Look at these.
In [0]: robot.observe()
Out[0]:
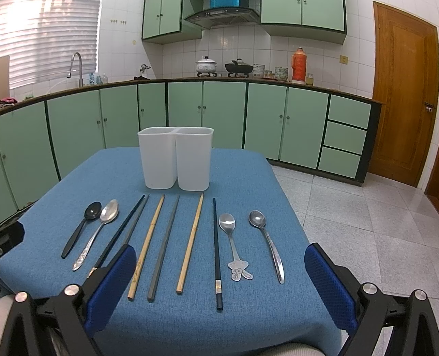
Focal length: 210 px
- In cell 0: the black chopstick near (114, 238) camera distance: 0.3 m
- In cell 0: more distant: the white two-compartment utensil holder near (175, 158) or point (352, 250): point (352, 250)
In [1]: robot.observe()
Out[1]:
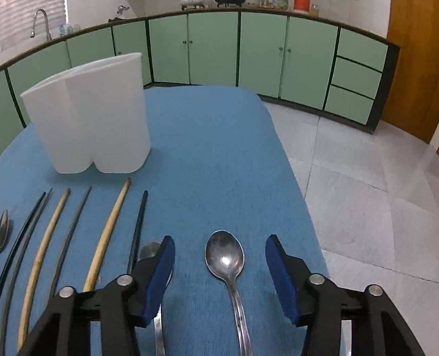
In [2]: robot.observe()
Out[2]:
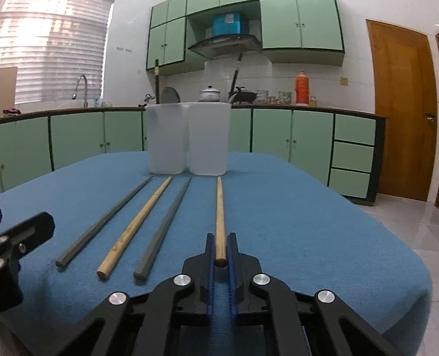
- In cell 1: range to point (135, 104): 0.2 m
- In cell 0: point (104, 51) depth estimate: 1.8 m
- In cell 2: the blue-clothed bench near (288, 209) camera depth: 0.2 m
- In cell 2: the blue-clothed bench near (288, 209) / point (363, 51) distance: 2.5 m
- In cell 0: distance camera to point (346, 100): 1.4 m
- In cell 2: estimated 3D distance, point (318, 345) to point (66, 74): 2.4 m
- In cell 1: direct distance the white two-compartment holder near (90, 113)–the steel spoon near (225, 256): 0.2 m
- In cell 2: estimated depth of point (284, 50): 1.6 m
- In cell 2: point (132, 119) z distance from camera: 1.8 m
